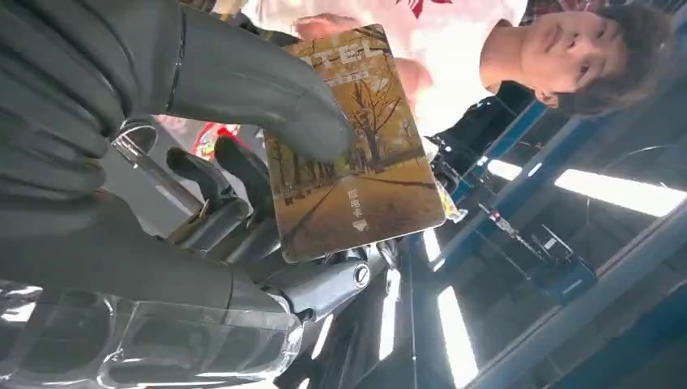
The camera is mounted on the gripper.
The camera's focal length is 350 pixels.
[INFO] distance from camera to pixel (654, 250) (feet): 6.3
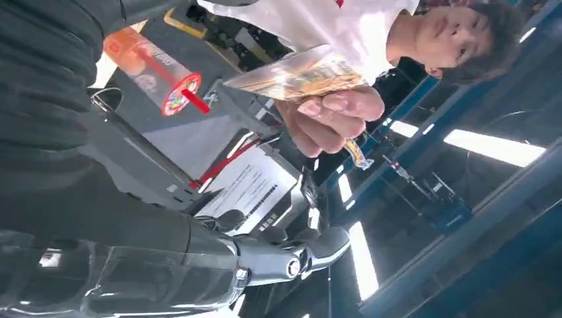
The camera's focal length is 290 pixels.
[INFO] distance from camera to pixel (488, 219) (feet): 6.7
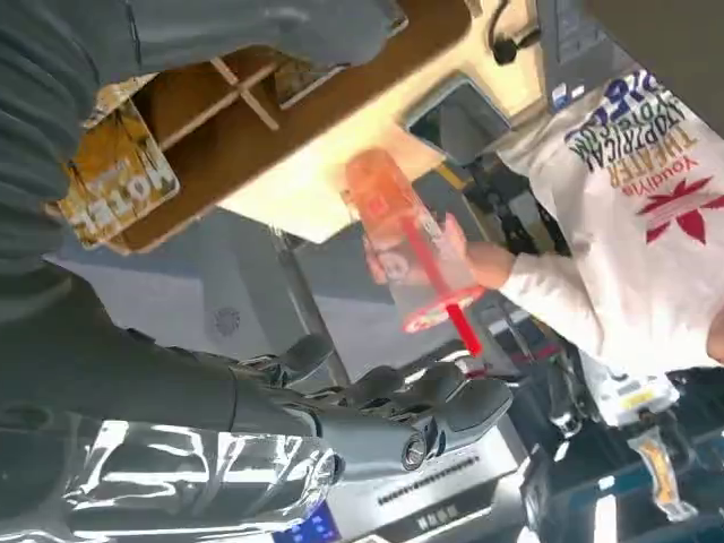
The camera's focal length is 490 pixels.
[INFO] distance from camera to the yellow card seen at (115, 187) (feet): 0.7
